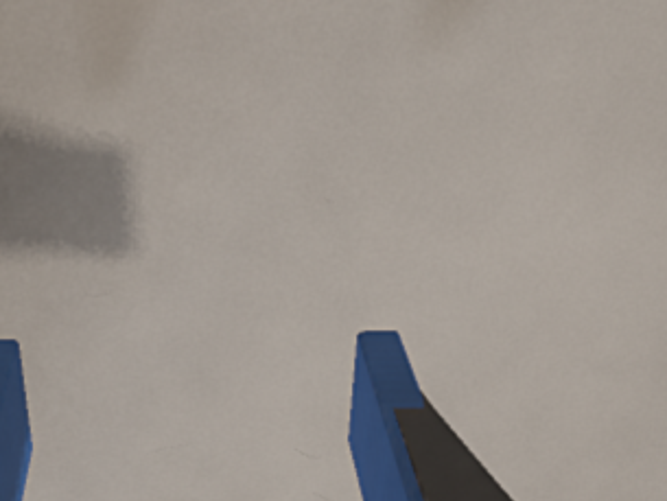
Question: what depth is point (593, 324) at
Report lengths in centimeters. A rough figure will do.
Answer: 20 cm

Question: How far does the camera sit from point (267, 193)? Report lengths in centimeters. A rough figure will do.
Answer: 16 cm

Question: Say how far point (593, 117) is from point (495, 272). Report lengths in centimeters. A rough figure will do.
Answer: 3 cm

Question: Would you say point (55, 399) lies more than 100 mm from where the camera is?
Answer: Yep

